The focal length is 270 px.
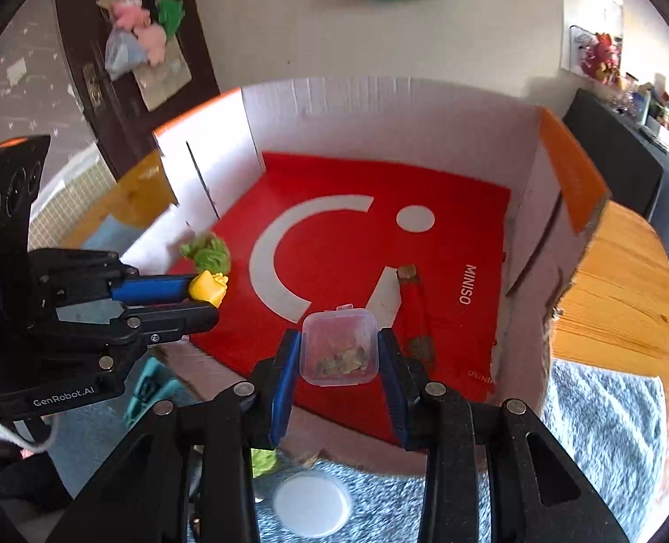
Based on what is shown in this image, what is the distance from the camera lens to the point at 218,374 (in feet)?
0.439

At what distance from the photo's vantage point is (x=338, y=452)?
8.1 cm

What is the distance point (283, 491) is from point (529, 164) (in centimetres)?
26.4

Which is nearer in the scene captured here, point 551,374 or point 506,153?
point 551,374

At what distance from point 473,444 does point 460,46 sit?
119.1 centimetres

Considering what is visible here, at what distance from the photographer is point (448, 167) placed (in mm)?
203

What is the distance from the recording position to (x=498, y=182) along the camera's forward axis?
18.7cm

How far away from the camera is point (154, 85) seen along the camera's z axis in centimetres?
88.3

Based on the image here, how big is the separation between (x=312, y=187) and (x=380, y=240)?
99mm

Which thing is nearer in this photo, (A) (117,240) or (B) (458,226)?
(B) (458,226)

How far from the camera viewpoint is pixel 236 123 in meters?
0.237

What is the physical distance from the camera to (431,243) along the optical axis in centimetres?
19.8

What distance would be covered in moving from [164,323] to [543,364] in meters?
0.173

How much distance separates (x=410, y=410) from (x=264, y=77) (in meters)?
1.554

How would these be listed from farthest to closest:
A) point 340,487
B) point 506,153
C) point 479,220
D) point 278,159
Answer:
point 278,159
point 479,220
point 506,153
point 340,487

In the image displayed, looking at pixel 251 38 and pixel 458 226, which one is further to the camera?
pixel 251 38

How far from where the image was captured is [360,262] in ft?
0.648

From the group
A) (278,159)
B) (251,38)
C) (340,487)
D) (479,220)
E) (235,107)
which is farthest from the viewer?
(251,38)

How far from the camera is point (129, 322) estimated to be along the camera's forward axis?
99 mm

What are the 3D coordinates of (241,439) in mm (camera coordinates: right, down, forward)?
(-24, 43, 58)

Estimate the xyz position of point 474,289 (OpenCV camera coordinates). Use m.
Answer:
(0.093, 0.012, 0.166)

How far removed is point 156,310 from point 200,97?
162.4cm

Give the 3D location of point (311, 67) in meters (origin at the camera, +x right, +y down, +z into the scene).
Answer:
(-0.110, -0.954, 1.024)
